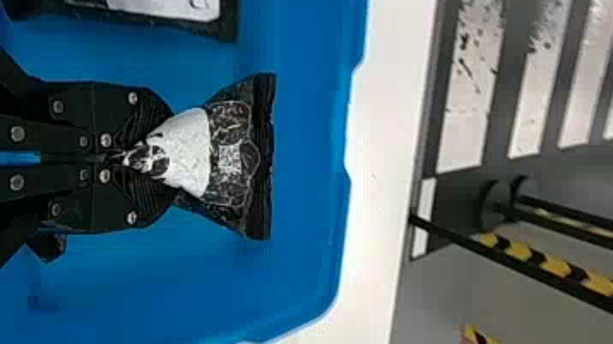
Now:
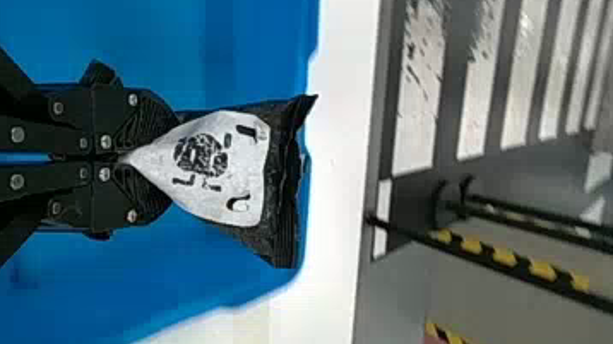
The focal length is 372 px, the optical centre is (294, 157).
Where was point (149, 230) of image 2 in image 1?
[176, 249]
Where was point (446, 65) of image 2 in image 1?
[502, 57]
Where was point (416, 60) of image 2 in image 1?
[469, 52]
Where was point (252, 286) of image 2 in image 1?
[281, 316]
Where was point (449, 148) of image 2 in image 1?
[501, 145]
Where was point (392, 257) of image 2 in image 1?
[432, 257]
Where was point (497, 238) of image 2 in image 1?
[549, 246]
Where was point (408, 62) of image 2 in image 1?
[460, 54]
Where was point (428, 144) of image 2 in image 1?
[478, 141]
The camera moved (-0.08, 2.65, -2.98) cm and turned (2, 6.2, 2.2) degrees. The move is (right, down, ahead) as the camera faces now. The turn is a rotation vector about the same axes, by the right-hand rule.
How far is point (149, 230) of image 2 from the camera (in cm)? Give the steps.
Match in image 1: (176, 249)
Lens distortion: small
Corrected for the turn = (176, 249) rotated by (-2, -6.2, -2.2) degrees = (133, 273)
Disparity in y = 273 - 230 = 43 px
Pixels from centre = 273 - 157 = 116 px
Depth = (focal length × move down - pixels from centre × move ahead) / disparity = (372 × 2.65 - 116 × (-2.98)) / 43 = (985.8 - (-345.68)) / 43 = 1331.48 / 43 = 31.0 cm
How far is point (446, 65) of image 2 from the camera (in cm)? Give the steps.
Match in image 1: (502, 57)
Lens distortion: small
Corrected for the turn = (502, 57) rotated by (-2, -6.2, -2.2) degrees = (447, 69)
Disparity in y = 69 - 65 = 4 px, too small to triangulate
Depth by eye ≈ 209.7 cm
